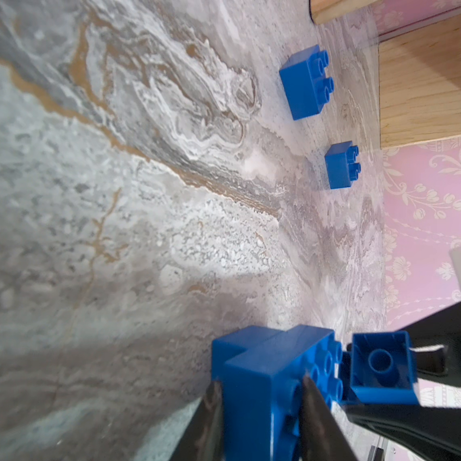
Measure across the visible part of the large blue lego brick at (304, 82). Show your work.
Actual size ≈ 3.1 cm
Endpoints: (284, 88), (327, 76)
Size in the image = √((327 - 284)² + (88 - 76)²) = 45 px
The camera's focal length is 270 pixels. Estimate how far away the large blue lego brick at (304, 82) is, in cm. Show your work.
Depth = focal length · actual size / size in the image = 270 · 3.1 / 45 = 18.6 cm
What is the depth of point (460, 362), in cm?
15.9
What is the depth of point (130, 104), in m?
0.085
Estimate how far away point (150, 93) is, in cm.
9.2
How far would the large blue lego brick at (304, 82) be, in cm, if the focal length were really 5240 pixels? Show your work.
Depth = focal length · actual size / size in the image = 5240 · 3.1 / 45 = 361.0 cm
